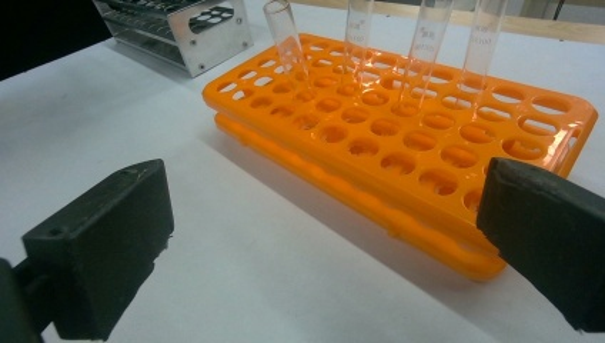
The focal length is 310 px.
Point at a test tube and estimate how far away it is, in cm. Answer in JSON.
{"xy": [413, 89], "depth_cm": 19.2}
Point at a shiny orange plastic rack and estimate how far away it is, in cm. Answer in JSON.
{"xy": [395, 162], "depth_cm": 17.3}
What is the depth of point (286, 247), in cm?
19.5
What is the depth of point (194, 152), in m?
0.277
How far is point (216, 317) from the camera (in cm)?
17.0
